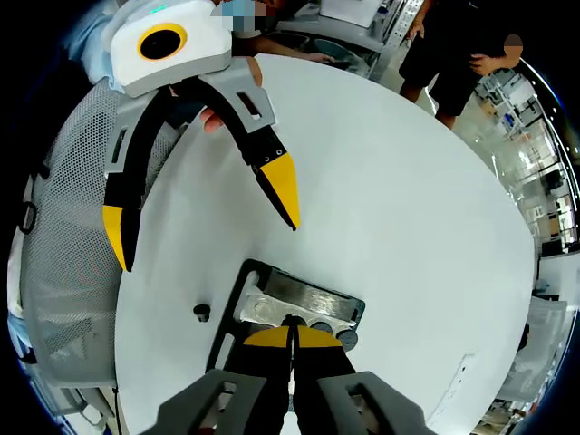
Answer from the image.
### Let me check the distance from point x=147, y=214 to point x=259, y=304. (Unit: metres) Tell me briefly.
Straight line: 0.181 metres.

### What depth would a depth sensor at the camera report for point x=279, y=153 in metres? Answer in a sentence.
It's 0.113 metres away.

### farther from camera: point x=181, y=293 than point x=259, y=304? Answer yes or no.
Yes.

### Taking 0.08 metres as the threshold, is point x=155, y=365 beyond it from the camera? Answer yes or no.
Yes.

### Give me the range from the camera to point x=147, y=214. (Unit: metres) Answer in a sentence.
I'd estimate 0.189 metres.

